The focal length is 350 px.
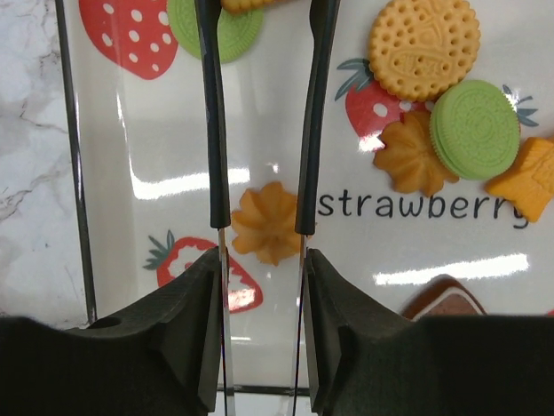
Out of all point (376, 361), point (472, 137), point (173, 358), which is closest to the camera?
point (376, 361)

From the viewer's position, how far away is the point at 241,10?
6.23 inches

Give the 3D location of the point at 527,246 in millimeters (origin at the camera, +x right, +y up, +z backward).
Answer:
(129, -20, -175)

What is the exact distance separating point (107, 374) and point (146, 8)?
17.1cm

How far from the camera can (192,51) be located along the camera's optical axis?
168 millimetres

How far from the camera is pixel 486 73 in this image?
0.161 meters

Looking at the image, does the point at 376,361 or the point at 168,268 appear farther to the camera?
the point at 168,268

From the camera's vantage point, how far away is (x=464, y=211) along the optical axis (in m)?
0.175

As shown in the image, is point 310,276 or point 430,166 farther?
point 430,166

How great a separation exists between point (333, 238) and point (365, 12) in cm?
10.9

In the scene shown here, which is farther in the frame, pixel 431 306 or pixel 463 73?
pixel 431 306

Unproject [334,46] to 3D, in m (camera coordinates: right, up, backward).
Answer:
(0.027, 0.076, -0.164)

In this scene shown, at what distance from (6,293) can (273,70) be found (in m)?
0.205

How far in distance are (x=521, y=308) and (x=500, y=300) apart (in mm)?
12

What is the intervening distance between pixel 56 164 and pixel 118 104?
0.172ft

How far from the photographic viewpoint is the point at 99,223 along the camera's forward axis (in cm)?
18.2

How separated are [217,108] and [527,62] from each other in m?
0.147

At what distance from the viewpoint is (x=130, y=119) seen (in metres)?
0.178

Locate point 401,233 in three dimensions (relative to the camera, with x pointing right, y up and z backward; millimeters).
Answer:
(65, -13, -179)

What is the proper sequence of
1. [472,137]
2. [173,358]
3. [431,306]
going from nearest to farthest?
[173,358] → [472,137] → [431,306]

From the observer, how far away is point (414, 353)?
0.119 ft

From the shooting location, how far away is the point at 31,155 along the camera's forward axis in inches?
7.54

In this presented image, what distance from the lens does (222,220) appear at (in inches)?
4.89
